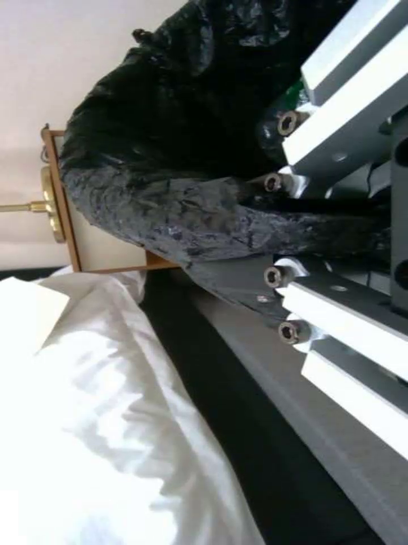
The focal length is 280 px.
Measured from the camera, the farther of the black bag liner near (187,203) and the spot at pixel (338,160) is the black bag liner near (187,203).
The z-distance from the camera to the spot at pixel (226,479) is 349 mm.
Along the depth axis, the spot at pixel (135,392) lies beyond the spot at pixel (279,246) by 358 mm.
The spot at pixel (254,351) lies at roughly 632 mm from the camera.
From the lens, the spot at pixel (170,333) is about 684 mm away.
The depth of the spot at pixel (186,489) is 325 mm.
